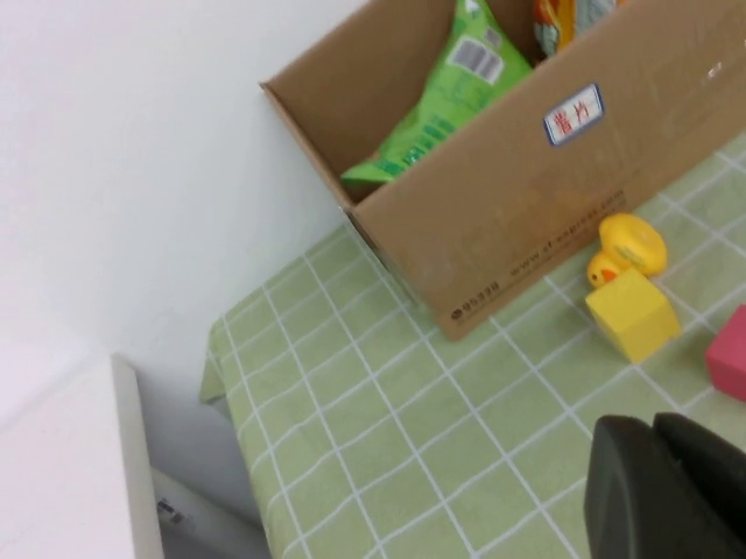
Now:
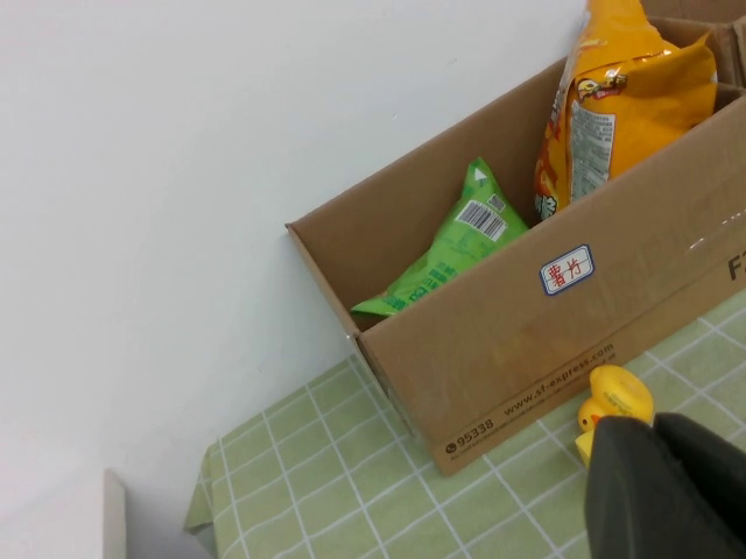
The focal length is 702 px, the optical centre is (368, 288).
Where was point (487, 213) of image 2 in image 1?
[482, 51]
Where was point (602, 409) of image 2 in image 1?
[613, 263]
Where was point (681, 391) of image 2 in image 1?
[697, 235]
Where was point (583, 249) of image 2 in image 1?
[591, 89]
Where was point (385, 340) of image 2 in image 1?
[380, 214]
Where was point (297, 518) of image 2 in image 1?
[308, 391]
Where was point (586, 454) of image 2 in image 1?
[597, 314]
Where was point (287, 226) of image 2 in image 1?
[262, 86]
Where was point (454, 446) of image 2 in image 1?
[459, 312]
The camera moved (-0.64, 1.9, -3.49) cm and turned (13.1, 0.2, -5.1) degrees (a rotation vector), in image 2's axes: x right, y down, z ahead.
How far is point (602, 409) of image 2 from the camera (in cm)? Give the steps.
Match in image 1: (613, 263)
Lens distortion: small
Corrected for the turn = (613, 263) rotated by (-13.1, -0.2, 5.1) degrees = (610, 447)
Parallax in y = 447 - 409 = 38 px
Pixels from centre = 447 - 288 = 159 px
Depth = (focal length * move down - pixels from centre * move ahead) / parallax = (702 * 1.9 - 159 * (-3.49)) / 38 = (1333.8 - (-554.91)) / 38 = 1888.71 / 38 = 49.7 cm
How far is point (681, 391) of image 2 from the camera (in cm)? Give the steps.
Match in image 1: (697, 235)
Lens distortion: small
Corrected for the turn = (697, 235) rotated by (-13.1, -0.2, 5.1) degrees = (695, 426)
Parallax in y = 426 - 391 = 35 px
Pixels from centre = 426 - 288 = 138 px
Depth = (focal length * move down - pixels from centre * move ahead) / parallax = (702 * 1.9 - 138 * (-3.49)) / 35 = (1333.8 - (-481.62)) / 35 = 1815.42 / 35 = 51.9 cm
